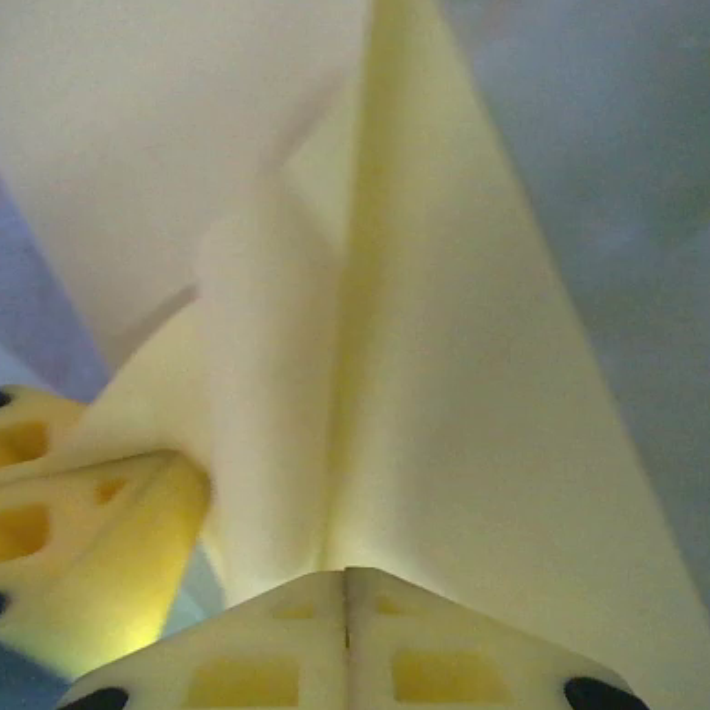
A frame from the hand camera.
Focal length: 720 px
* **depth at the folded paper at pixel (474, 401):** 8.1 cm
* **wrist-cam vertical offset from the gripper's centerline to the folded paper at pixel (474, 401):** up by 3.0 cm
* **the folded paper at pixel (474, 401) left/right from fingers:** right by 1.4 cm
